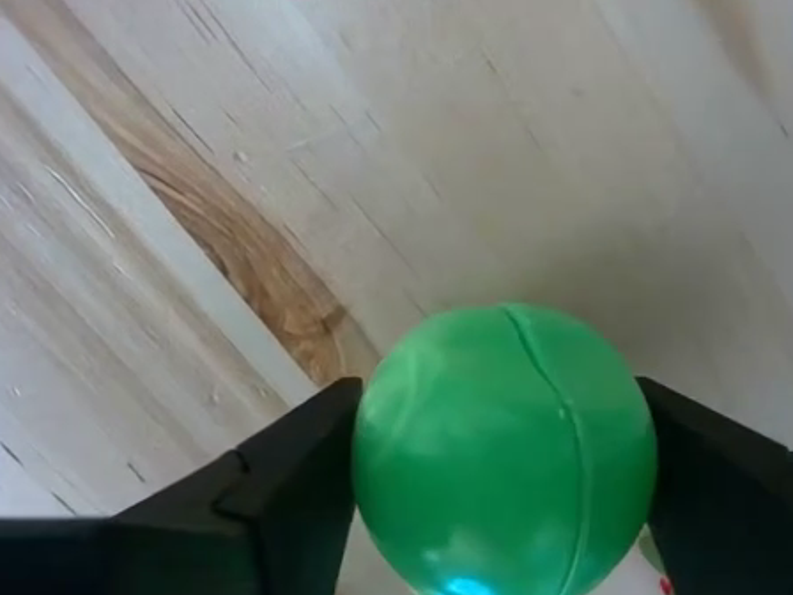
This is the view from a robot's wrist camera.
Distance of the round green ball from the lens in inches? Its depth is about 3.0 inches.
